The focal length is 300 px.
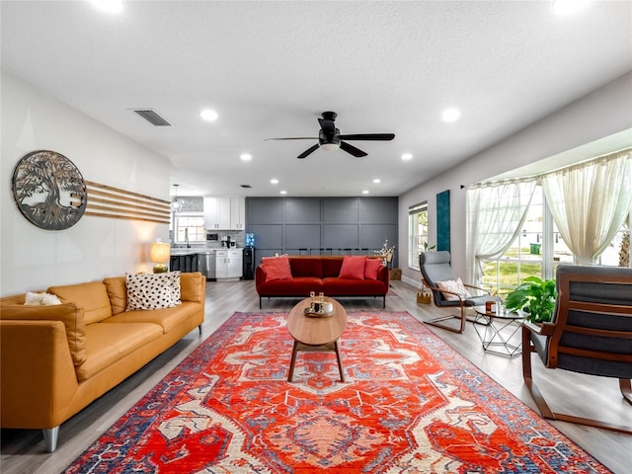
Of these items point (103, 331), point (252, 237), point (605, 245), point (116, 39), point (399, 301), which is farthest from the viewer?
point (252, 237)

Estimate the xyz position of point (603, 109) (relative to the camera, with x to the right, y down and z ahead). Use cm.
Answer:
(250, -111, 260)

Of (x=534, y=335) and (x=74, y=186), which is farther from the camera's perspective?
(x=74, y=186)

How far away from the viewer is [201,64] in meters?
2.33

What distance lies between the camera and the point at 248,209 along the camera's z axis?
9.48 m

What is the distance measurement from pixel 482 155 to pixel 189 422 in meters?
4.92

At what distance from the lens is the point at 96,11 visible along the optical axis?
1.79m

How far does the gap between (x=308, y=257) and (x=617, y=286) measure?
15.6 ft

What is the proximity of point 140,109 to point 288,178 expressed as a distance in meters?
3.74

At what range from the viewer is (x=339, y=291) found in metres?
5.25

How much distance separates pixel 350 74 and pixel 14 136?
2.82m

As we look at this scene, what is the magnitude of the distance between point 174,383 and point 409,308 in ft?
12.7

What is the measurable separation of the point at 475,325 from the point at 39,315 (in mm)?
4514

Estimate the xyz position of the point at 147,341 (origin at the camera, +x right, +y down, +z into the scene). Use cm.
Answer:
(-142, 88, 252)

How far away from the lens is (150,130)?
12.4 feet

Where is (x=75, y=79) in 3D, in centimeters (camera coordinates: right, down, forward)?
(-206, -135, 256)

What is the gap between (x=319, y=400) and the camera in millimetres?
2164

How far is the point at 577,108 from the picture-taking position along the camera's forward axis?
9.40 ft

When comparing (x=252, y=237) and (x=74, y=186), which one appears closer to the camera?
(x=74, y=186)

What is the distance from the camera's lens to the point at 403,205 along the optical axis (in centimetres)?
894

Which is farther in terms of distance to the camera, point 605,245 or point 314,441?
point 605,245

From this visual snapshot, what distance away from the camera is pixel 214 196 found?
9.30m

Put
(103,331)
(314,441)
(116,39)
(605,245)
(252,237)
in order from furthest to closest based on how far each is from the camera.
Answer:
(252,237), (605,245), (103,331), (116,39), (314,441)
